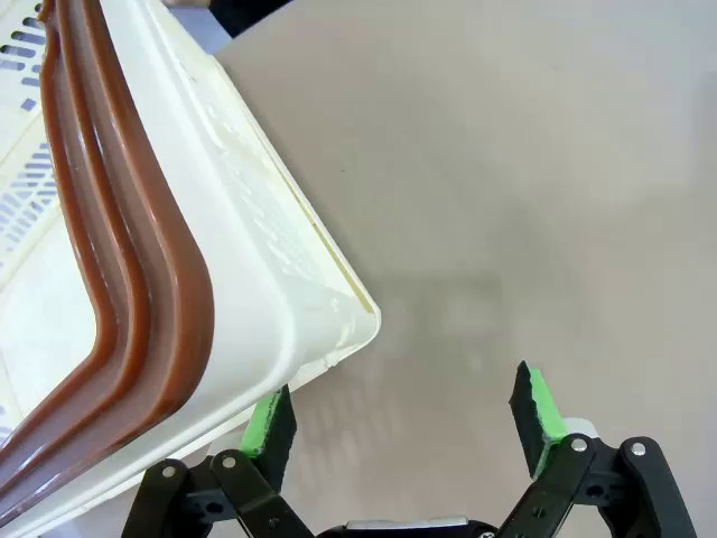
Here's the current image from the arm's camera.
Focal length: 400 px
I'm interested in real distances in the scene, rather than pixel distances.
### Can you estimate how far the point at (583, 363) is from the point at (434, 429)? Roughly is fine.
Approx. 10 centimeters.

### Which would the camera see as farther away: the point at (550, 405) or the point at (359, 62)?
The point at (359, 62).

### Nearer to camera: the point at (34, 388), or the point at (387, 489)?
The point at (387, 489).

### Estimate depth: the point at (583, 363). Roughly is fine.
Approx. 22 centimeters.

